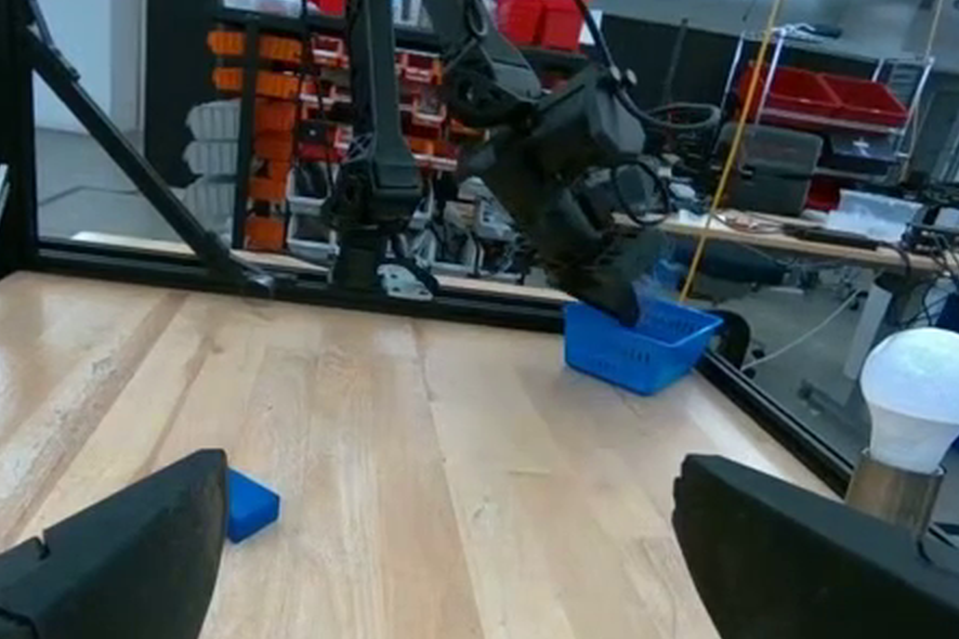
Measured from the fingertips, the small block is 29.3 cm away.
